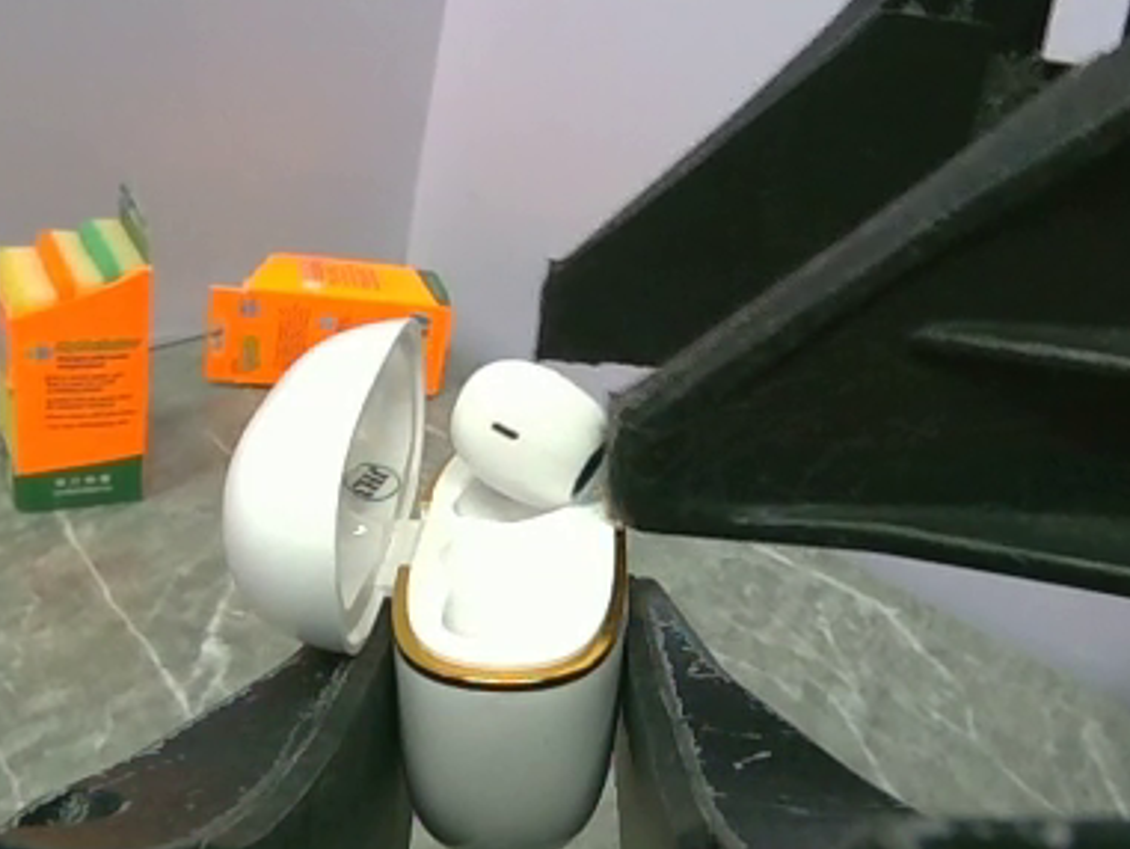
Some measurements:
- Is the white stemmed earbud located at x=526, y=425's width bigger than 3cm?
= No.
- I'd like to know the distance between the charging case located at x=505, y=595 and the flipped-open lid located at x=321, y=482. Measure in cm. Digits only.
= 2
- What's the camera depth reading for the white stemmed earbud located at x=526, y=425 (cm)? Digits only.
= 13
